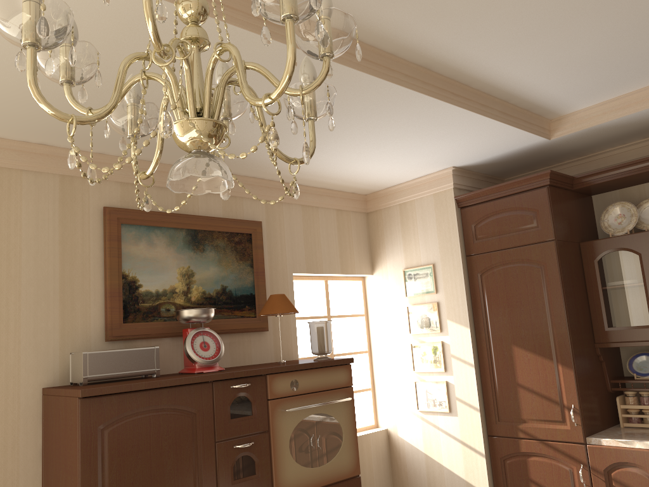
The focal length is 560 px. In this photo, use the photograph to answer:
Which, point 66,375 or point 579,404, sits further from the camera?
point 579,404

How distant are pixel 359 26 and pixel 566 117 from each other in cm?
165

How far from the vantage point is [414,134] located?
2997 millimetres

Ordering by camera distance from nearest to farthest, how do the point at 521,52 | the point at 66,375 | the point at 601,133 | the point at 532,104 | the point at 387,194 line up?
the point at 521,52
the point at 66,375
the point at 532,104
the point at 601,133
the point at 387,194

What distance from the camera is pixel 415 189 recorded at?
3901 millimetres

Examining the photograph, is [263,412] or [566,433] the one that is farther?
[566,433]

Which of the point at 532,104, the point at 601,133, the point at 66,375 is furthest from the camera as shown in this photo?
the point at 601,133

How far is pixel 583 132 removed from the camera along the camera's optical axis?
10.5 ft

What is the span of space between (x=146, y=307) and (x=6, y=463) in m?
0.92

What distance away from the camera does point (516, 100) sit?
2906mm

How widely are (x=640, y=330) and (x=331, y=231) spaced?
1.99 m

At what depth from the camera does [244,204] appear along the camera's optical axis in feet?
11.5

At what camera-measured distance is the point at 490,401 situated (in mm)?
3442

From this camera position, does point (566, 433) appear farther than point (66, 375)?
Yes

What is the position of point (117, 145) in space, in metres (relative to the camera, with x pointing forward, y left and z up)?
(2.81, 1.04, 0.49)

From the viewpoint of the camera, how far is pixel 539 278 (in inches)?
128

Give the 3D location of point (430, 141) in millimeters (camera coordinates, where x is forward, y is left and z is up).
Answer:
(3129, -588, 566)

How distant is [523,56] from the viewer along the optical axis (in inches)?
95.5

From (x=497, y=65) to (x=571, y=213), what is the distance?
1.30m

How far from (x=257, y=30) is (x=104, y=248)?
4.95ft

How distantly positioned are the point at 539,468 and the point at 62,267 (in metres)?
2.79

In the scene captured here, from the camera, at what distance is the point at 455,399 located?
141 inches

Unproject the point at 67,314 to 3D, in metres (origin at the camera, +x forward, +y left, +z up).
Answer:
(2.70, 1.24, -0.34)
